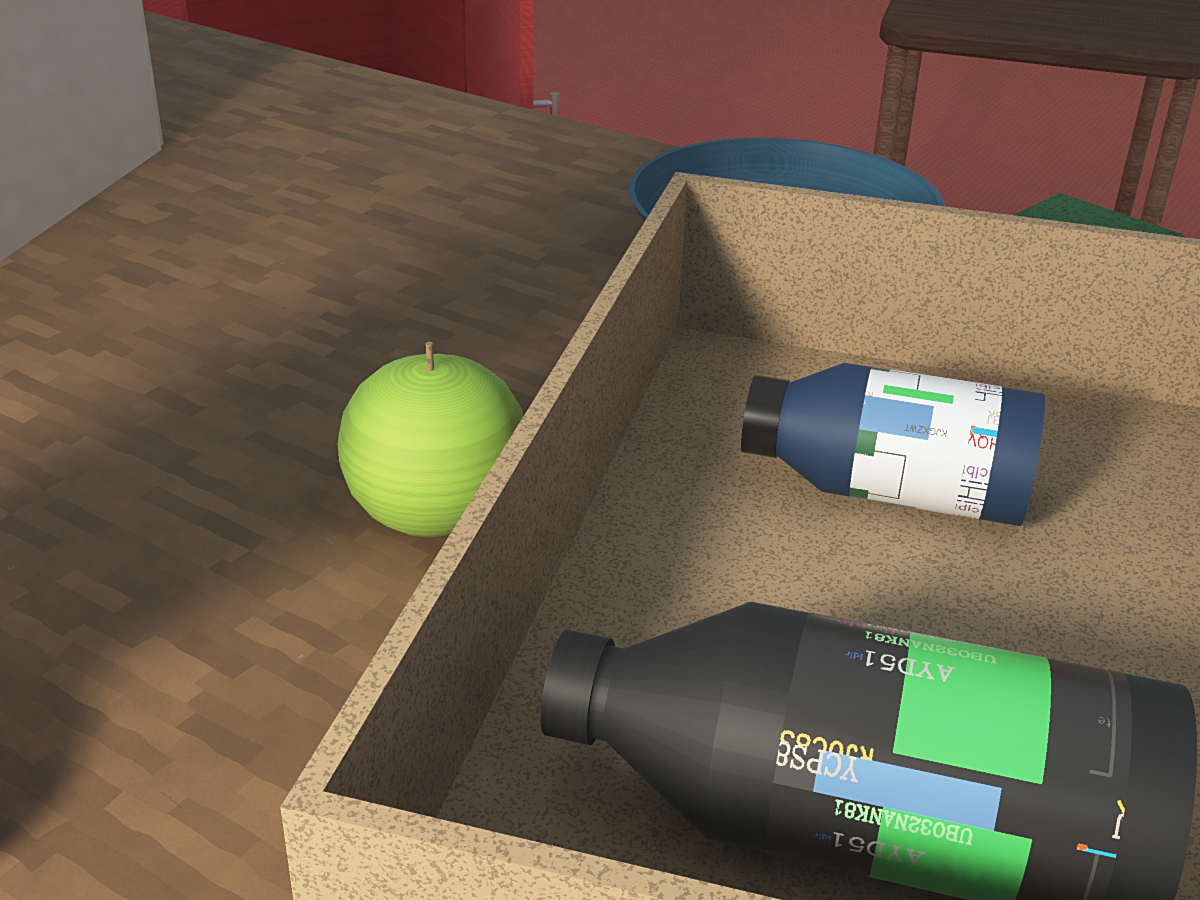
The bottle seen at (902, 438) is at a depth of 49.5 cm.
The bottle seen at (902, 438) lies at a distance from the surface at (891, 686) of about 16.3 cm.
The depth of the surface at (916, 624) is 46.8 cm.
